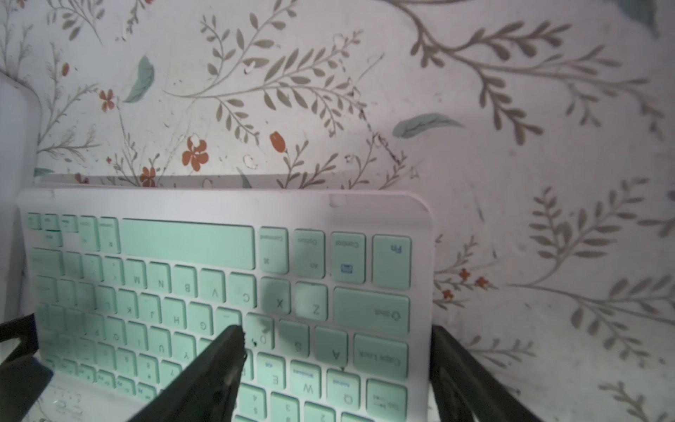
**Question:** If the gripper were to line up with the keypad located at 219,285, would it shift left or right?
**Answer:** left

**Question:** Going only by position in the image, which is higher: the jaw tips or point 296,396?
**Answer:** the jaw tips

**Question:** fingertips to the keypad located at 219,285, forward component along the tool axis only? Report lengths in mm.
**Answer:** 23

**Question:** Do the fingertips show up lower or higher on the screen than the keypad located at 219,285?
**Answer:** lower

